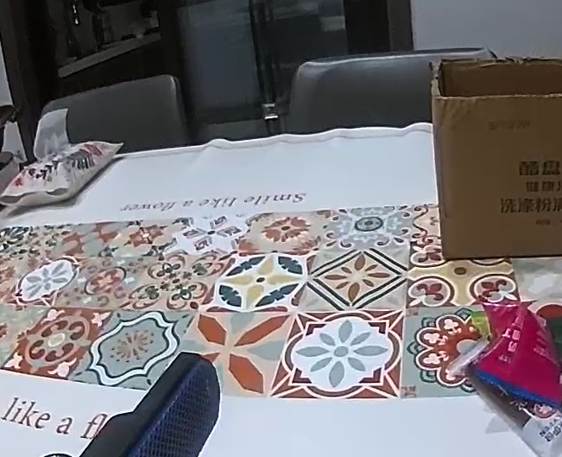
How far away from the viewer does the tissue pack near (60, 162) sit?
Roughly 804 millimeters from the viewpoint.
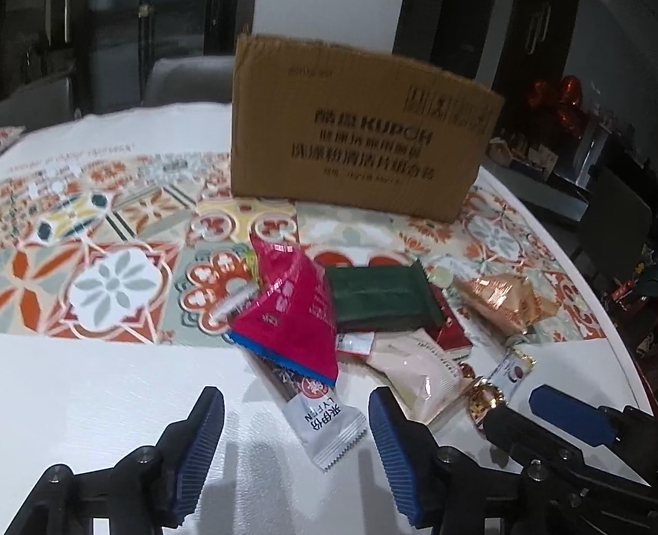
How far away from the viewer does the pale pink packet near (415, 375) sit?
Roughly 154 millimeters from the viewpoint.
